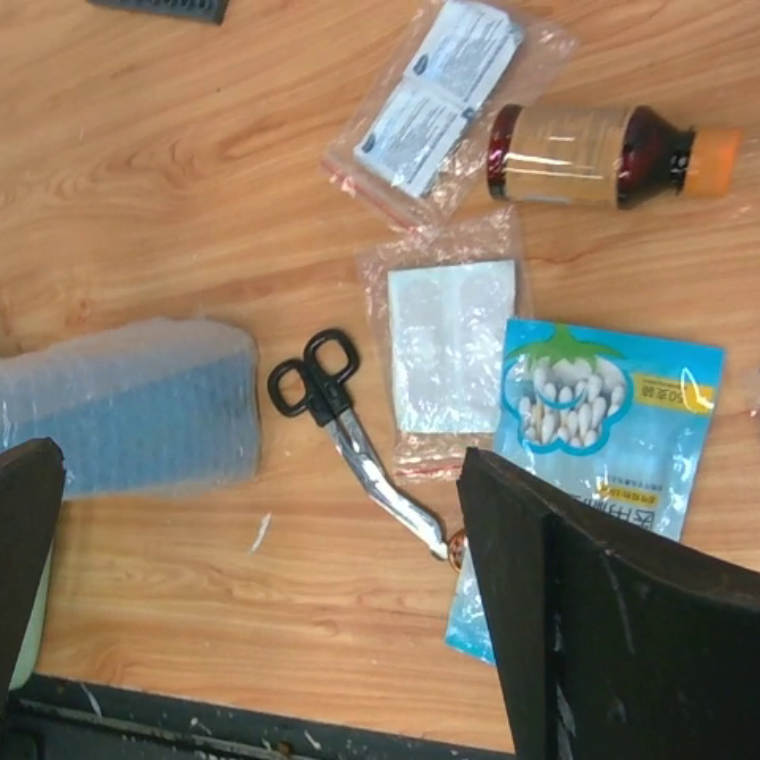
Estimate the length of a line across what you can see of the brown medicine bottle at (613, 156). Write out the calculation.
Physical size ~ 4.1 cm
Edges: (613, 206), (614, 108)
Apparent size = sqrt((614 - 613)**2 + (206 - 108)**2) = 98 px
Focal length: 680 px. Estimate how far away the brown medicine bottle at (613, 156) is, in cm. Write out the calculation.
Depth = focal length * physical size / apparent size = 680 * 4.1 / 98 = 28.4 cm
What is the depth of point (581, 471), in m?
0.315
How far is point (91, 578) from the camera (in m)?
0.500
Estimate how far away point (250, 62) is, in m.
0.434
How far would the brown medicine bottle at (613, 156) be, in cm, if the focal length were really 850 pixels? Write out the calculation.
Depth = focal length * physical size / apparent size = 850 * 4.1 / 98 = 35.6 cm
